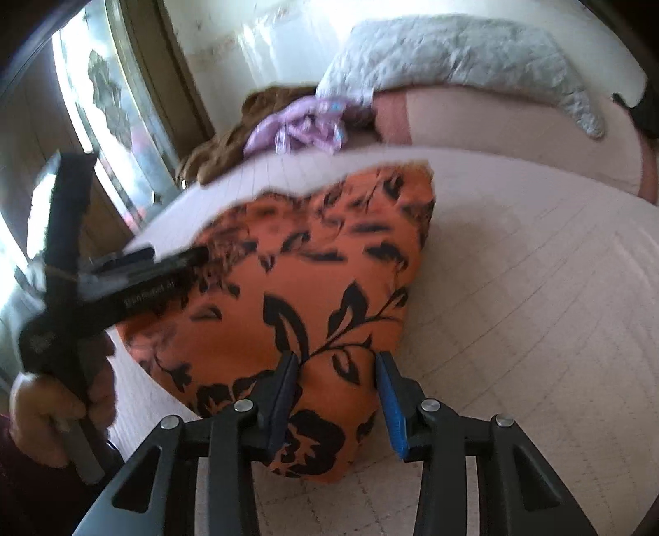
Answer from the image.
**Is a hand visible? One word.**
Yes

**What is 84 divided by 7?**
84 divided by 7 is 12.

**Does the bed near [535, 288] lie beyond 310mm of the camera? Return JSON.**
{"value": false}

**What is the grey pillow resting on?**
The grey pillow is on top of a pink pillow or cushion.

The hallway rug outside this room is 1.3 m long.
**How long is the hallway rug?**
The hallway rug is 1.3 m long.

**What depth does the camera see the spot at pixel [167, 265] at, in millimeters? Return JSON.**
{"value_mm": 129}

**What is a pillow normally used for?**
Resting the head

